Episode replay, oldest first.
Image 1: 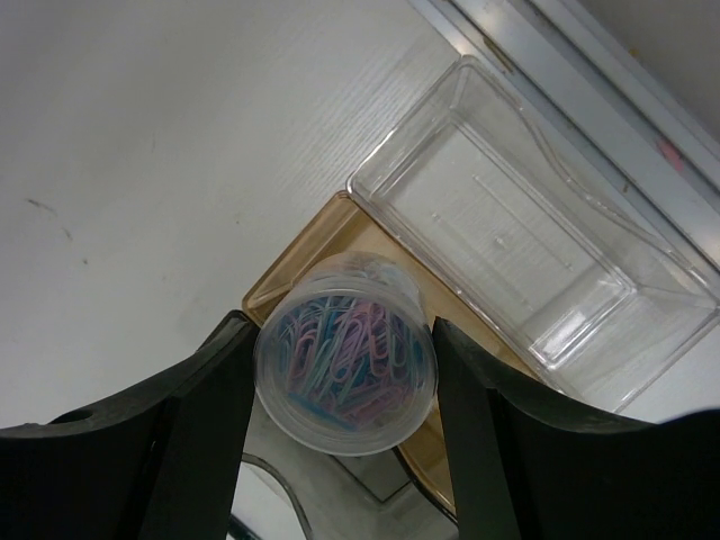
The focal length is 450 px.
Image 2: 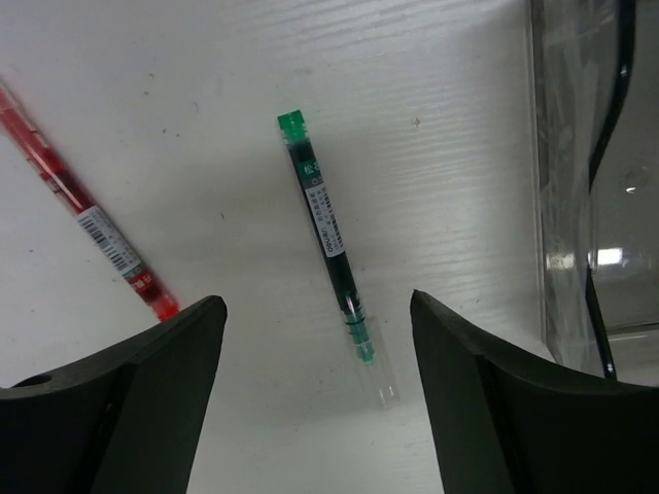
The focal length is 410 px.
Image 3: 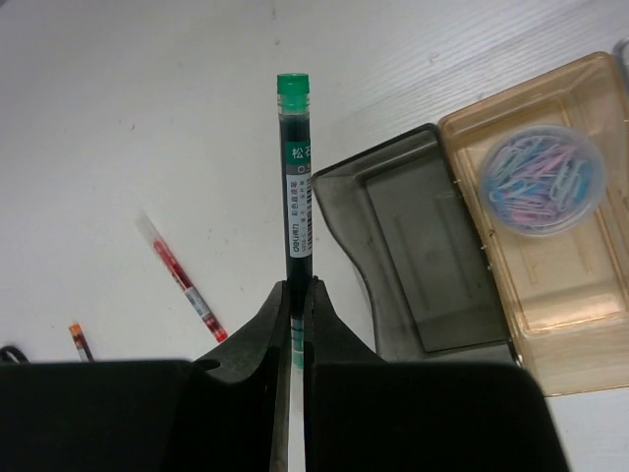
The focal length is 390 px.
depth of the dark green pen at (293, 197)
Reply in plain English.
It's 11.8 centimeters away.
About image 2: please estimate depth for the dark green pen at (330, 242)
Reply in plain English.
Close to 17.3 centimeters.
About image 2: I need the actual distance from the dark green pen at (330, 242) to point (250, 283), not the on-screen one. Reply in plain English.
Somewhere around 4.2 centimeters.
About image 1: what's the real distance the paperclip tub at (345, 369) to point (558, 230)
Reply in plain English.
About 17.5 centimeters apart.
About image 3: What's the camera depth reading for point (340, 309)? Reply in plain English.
I'd estimate 31.4 centimeters.
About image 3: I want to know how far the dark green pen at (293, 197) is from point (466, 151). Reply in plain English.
Estimated: 17.7 centimeters.
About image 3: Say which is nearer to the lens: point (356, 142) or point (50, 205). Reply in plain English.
I'd say point (356, 142).
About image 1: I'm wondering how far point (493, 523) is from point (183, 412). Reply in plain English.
The distance is about 6.3 centimeters.
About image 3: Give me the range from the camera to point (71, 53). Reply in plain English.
Looks like 37.7 centimeters.
